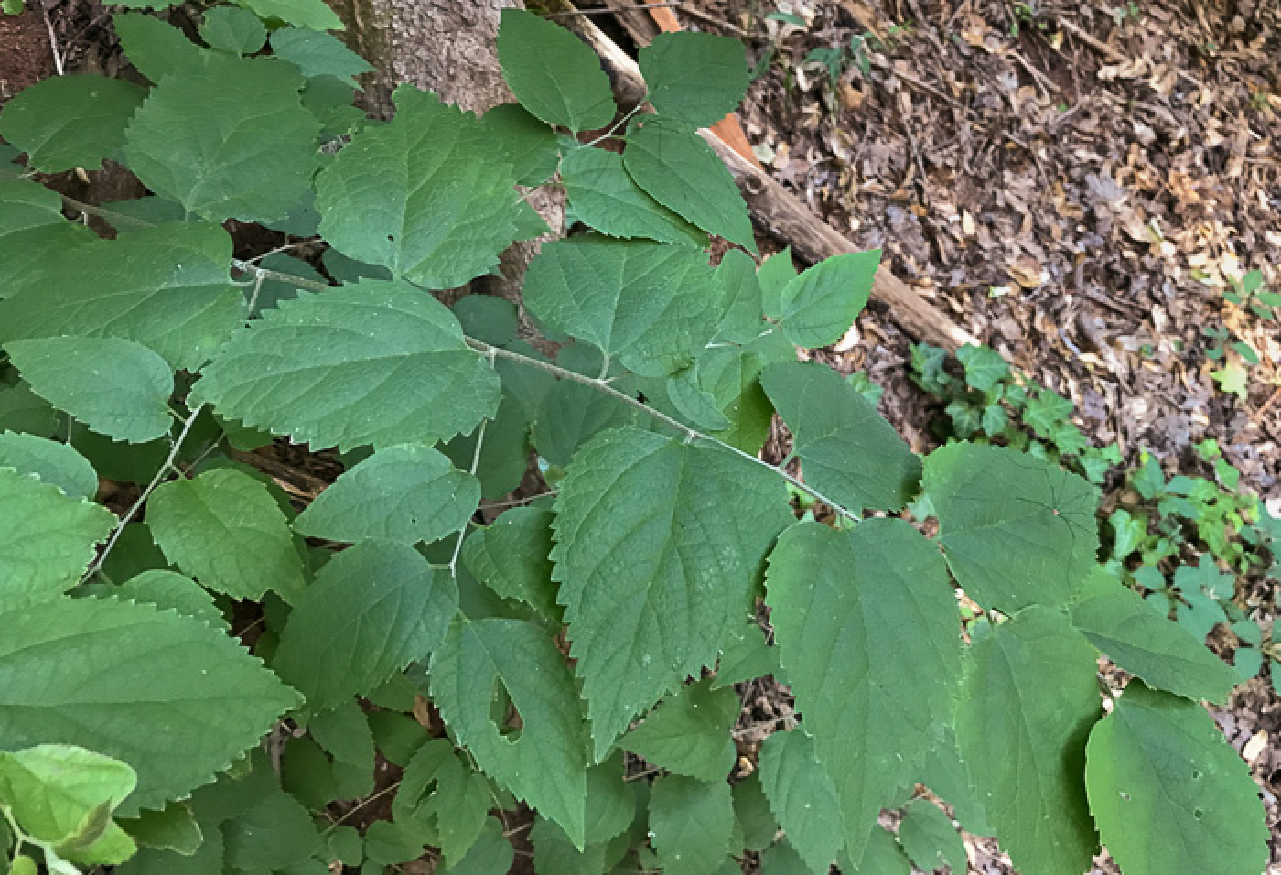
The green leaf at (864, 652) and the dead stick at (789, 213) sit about 63.6cm from each other.
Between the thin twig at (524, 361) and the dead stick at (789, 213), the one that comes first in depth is the thin twig.
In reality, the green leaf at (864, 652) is 6.3cm wide.
